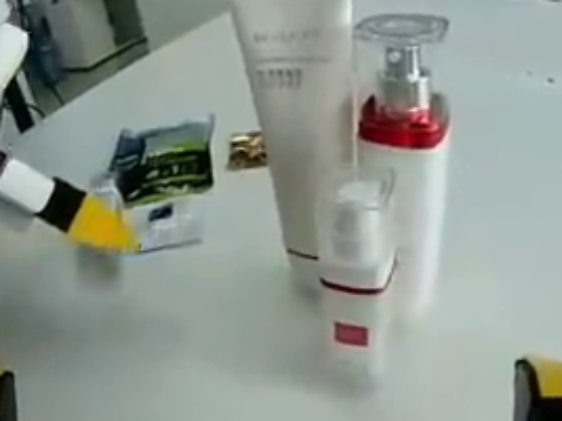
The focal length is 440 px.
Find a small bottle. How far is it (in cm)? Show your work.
Location: (358, 255)
Edge pixels: (320, 278), (392, 278)
Size in the image = 392 − 320 = 72 px
Real size ≈ 2.8 cm
Distance = focal length × real size / size in the image = 440 × 2.8 / 72 = 17.1 cm
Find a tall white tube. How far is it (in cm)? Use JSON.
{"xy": [293, 19], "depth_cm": 18.7}
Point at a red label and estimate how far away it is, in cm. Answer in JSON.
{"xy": [344, 333], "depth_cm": 18.3}
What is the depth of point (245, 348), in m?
0.243
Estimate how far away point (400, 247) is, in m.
0.205
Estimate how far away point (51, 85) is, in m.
3.203
